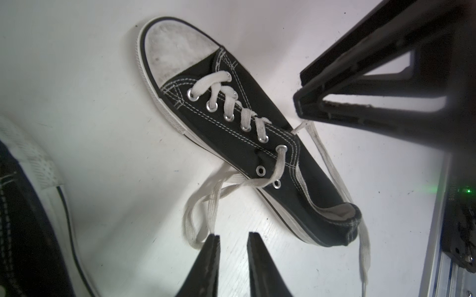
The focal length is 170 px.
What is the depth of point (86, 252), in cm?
12.6
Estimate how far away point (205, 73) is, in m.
0.141
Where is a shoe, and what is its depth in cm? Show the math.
Position in the image: (207, 95)
Edge pixels: (138, 37), (298, 237)
Apparent size = √((298 − 138)² + (237 − 37)²) = 256 px
Actual size ≈ 22.6 cm
Distance from the camera = focal length × actual size ÷ apparent size = 170 × 22.6 ÷ 256 = 15.0 cm
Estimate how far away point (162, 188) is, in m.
0.148
